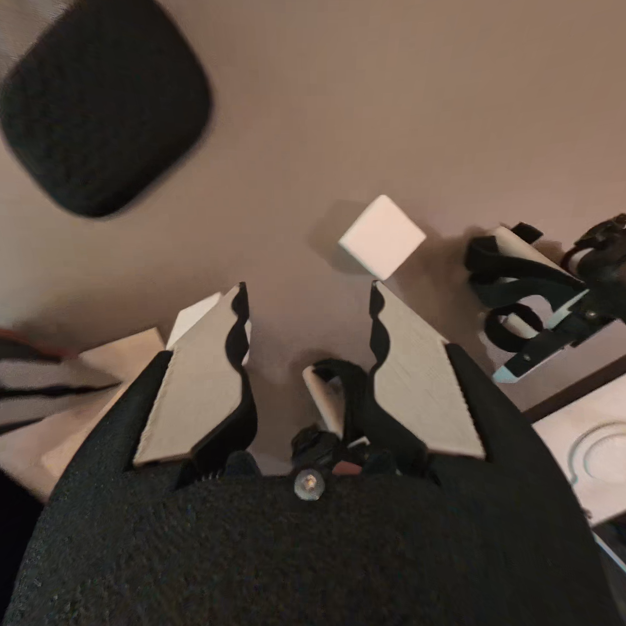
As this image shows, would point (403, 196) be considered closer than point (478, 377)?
No

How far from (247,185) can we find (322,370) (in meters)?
0.195

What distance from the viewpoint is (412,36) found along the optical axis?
0.225m

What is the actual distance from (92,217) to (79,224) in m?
0.017

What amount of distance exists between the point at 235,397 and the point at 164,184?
26.7 centimetres

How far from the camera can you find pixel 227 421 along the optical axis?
0.067 meters

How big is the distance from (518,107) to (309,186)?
7.54 inches

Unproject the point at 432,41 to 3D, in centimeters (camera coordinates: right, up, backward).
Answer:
(9.9, 22.6, -22.5)

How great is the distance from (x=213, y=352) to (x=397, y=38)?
0.976 ft

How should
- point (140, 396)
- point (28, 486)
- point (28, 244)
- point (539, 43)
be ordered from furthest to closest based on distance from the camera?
point (28, 486) → point (28, 244) → point (539, 43) → point (140, 396)

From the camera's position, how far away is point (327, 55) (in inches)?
9.05

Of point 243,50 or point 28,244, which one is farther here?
point 28,244

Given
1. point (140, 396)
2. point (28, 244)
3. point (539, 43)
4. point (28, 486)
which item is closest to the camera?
point (140, 396)

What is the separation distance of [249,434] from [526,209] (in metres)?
0.310

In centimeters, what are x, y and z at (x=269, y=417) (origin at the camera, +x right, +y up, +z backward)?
(-5.1, -12.3, -31.7)

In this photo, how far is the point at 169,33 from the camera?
0.216 meters

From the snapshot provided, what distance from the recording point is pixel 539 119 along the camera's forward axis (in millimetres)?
235

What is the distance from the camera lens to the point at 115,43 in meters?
0.217

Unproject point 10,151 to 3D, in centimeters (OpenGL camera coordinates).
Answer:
(-27.0, 14.4, -23.8)

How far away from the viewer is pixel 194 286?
283 mm

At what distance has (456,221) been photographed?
25.8 centimetres

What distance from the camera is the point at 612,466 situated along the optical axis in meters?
0.307

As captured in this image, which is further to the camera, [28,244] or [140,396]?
[28,244]
